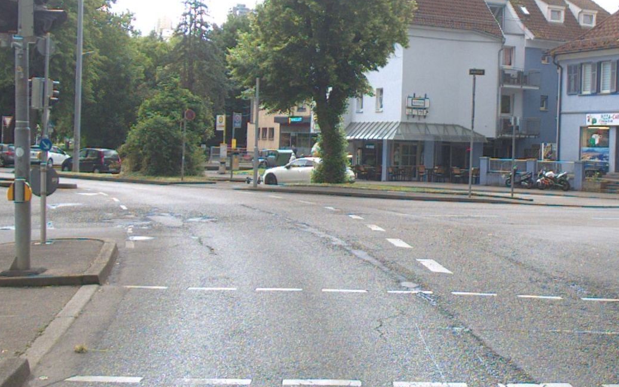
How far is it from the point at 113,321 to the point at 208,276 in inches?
119

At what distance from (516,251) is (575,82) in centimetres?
3970

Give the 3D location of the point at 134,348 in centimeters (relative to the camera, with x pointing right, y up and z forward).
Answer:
(-129, -109, 738)

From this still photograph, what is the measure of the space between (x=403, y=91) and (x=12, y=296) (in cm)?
4750

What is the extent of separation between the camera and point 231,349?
7294mm

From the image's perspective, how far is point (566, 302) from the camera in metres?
9.81

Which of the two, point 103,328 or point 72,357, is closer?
point 72,357

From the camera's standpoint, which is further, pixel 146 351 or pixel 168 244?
pixel 168 244

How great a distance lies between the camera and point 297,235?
1680cm

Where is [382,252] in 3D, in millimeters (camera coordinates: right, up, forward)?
(1087, -830, 14419)

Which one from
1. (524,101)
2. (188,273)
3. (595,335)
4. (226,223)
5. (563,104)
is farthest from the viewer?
(524,101)

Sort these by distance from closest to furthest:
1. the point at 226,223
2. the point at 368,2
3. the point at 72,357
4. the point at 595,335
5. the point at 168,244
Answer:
the point at 72,357 < the point at 595,335 < the point at 168,244 < the point at 226,223 < the point at 368,2

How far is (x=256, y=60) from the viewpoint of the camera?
39476 mm

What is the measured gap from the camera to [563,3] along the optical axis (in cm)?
6112

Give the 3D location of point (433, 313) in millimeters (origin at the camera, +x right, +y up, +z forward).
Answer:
(1151, -1057, 8910)

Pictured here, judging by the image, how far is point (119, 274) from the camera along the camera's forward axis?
38.1 feet

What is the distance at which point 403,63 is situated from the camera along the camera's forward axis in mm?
55907

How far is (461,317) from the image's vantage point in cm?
878

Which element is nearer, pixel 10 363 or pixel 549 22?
pixel 10 363

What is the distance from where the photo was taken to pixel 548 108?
60327 millimetres

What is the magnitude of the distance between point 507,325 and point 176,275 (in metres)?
4.45

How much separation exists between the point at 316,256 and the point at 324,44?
80.1 ft

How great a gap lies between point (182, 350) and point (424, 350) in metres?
1.79
